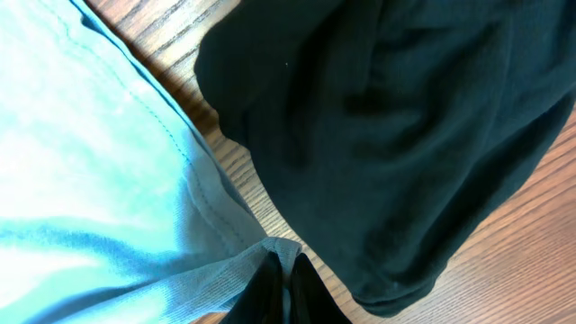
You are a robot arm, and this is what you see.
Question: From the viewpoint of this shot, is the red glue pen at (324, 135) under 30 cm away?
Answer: There isn't a red glue pen in this view.

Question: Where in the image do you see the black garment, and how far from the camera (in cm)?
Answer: (405, 136), 14 cm

